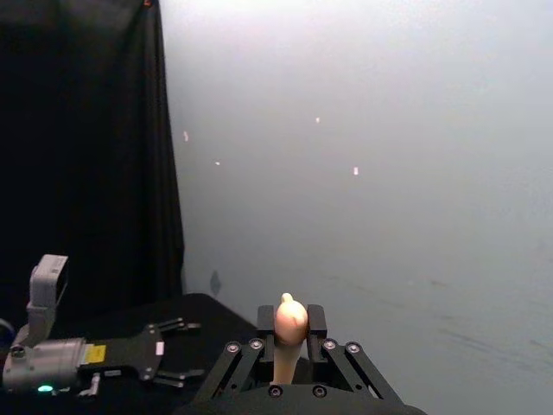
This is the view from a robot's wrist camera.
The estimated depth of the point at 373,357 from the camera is 51.9 centimeters.
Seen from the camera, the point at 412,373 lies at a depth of 46.9 centimeters.
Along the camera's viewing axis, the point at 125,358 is 42.3 centimeters out.
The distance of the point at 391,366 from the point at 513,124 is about 35.9 centimeters.
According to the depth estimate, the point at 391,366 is 49.5 centimeters from the camera.
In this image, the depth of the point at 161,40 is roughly 102.3 centimeters.
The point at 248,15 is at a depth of 68.0 centimeters.
